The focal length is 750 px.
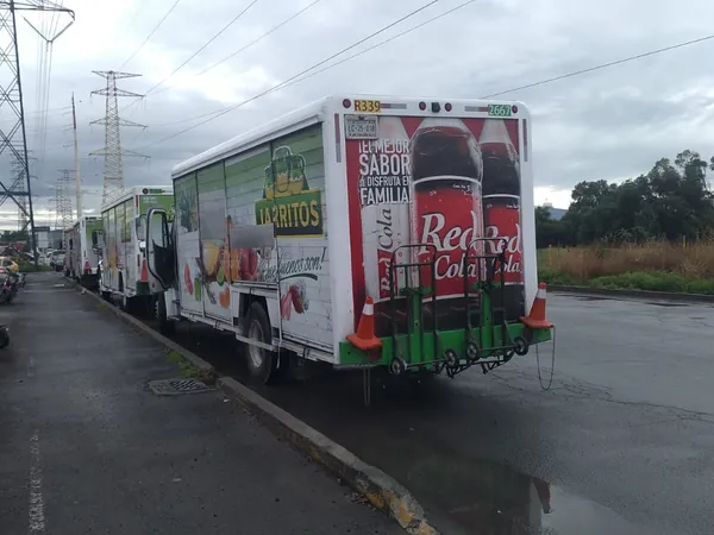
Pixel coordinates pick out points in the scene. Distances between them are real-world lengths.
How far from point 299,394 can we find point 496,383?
7.63ft

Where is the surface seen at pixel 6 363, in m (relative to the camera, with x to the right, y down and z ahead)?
(-5.41, 1.48, 11.49)

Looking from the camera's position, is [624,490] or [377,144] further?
[377,144]

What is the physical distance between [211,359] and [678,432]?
7181 millimetres

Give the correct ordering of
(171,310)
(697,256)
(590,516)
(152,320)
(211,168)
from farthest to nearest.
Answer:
1. (697,256)
2. (152,320)
3. (171,310)
4. (211,168)
5. (590,516)

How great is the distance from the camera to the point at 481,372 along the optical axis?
9.47m

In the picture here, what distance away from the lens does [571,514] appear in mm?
4866

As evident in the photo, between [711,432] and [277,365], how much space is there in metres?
4.70

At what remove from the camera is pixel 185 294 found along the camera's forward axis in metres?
12.5

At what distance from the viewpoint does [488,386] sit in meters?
8.67

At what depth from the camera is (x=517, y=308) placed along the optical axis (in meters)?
7.72

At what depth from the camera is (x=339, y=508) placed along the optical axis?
500 centimetres

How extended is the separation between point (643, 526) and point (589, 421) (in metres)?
2.42

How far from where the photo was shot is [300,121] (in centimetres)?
726

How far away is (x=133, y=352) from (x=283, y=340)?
4.93 metres

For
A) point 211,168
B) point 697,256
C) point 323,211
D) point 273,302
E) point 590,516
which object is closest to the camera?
point 590,516

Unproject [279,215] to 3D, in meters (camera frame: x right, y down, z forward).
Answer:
(-0.84, -0.56, 8.02)

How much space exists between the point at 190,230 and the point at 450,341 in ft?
18.7

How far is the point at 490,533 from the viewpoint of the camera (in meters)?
4.61

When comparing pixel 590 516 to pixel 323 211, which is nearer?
pixel 590 516

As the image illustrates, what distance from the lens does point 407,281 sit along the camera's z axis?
709 centimetres

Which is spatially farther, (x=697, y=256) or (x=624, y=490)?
(x=697, y=256)

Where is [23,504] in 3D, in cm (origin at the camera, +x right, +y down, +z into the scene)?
(-234, 166, 521)
